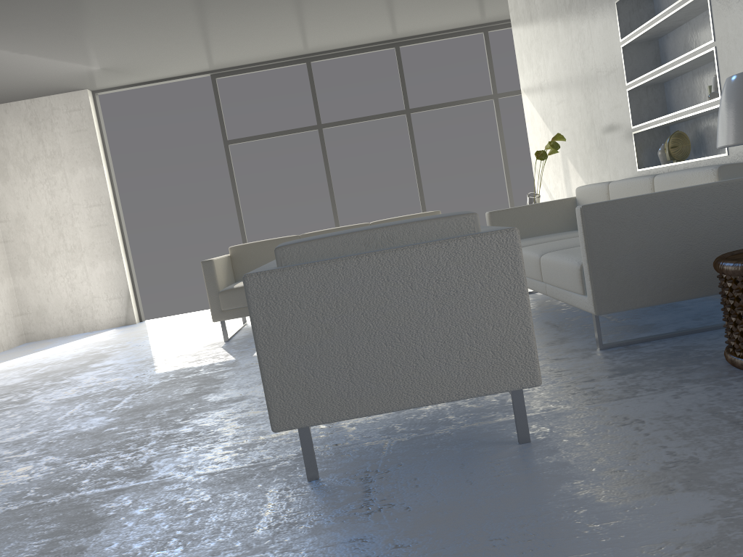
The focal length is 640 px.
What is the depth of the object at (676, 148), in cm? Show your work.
Opposite edges: (677, 130), (677, 161)
Real span ≈ 17.1 cm
Span in the image = 161 − 130 = 31 px
Depth = focal length × real span / span in the image = 640 × 17.1 / 31 = 353.0 cm
